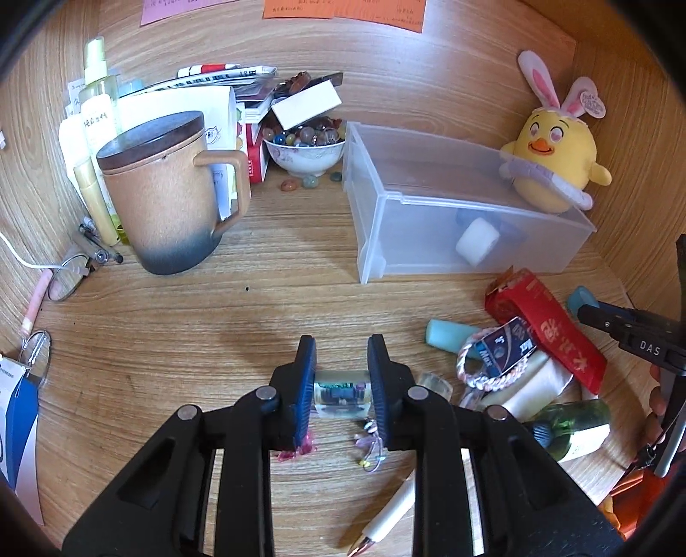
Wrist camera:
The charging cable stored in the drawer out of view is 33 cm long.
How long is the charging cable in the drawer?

The charging cable is 33 cm long.

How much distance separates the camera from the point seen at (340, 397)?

100 mm

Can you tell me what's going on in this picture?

A black two-fingered gripper holds a small item over a cluttered wooden desk with a mug, a clear plastic bin, a plush toy and assorted small objects.

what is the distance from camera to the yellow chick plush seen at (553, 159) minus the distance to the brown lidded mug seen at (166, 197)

116 mm

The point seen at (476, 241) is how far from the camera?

185 mm

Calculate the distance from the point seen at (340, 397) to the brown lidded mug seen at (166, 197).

160 mm

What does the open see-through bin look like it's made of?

Clear plastic

